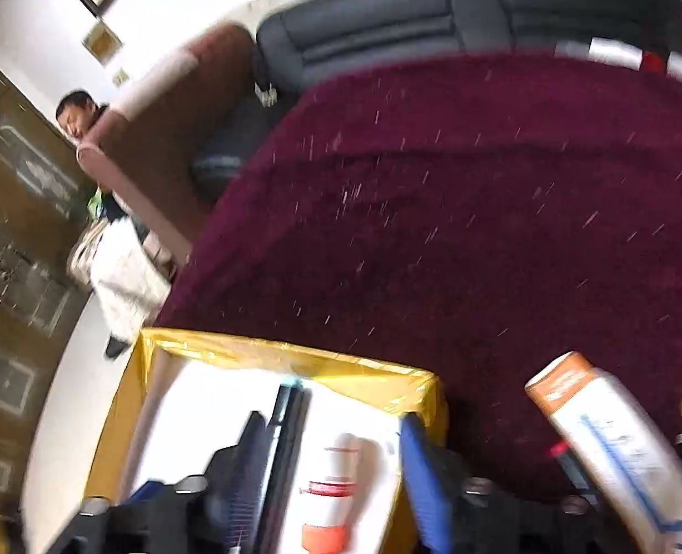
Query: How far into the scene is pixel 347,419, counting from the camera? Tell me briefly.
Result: Along the camera's viewing axis, pixel 347,419 is 16.2 cm out.
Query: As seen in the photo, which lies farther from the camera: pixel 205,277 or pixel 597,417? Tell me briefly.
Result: Depth comparison of pixel 205,277 and pixel 597,417: the farther is pixel 205,277.
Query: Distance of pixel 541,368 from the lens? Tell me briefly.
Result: In camera coordinates, pixel 541,368 has a depth of 14.4 cm.
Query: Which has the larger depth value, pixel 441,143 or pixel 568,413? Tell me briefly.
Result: In this photo, of pixel 441,143 and pixel 568,413, the more distant one is pixel 441,143.
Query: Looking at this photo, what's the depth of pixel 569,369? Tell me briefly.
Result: Seen from the camera, pixel 569,369 lies at a depth of 12.8 cm.
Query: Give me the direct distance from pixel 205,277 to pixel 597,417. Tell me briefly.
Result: Pixel 597,417 lies at a distance from pixel 205,277 of about 30.0 cm.
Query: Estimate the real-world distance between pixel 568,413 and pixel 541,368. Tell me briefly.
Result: The direct distance between pixel 568,413 and pixel 541,368 works out to 3.2 cm.
